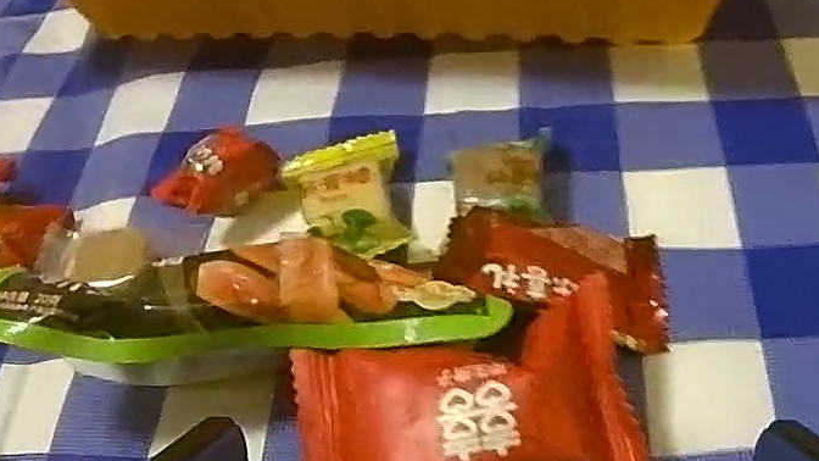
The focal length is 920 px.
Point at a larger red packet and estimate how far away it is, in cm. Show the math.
Pixel: (396, 428)
Endpoints: (303, 453), (623, 393)
Apparent size = √((623 - 303)² + (453 - 393)²) = 326 px
True size ≈ 6.2 cm
Depth = focal length × true size / apparent size = 920 × 6.2 / 326 = 17.5 cm
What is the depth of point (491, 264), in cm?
19.4
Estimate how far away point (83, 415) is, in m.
0.198
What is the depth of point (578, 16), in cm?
26.4
